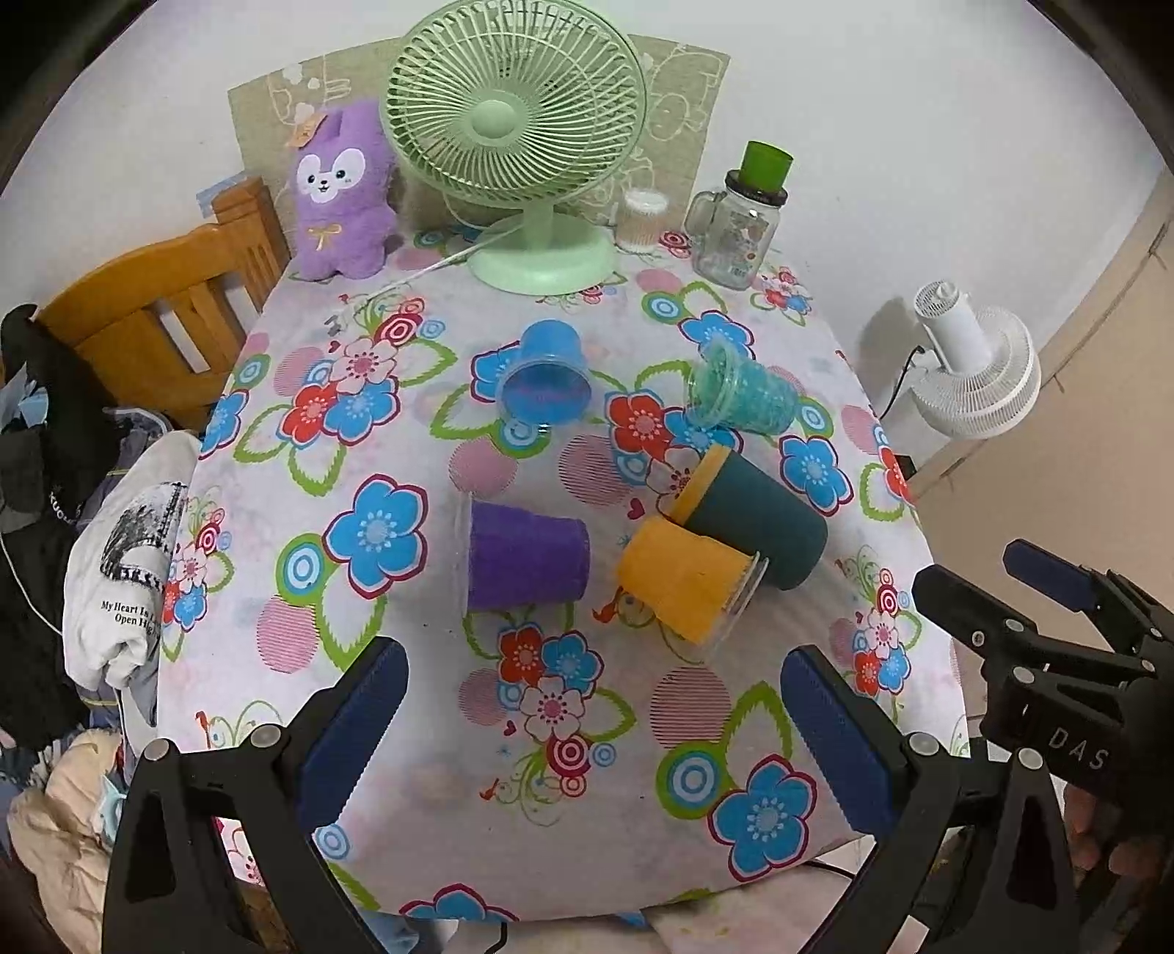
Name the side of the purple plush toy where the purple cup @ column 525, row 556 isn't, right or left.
left
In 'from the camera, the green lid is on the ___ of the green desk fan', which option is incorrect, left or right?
left
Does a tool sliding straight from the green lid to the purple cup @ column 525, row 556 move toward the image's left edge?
yes
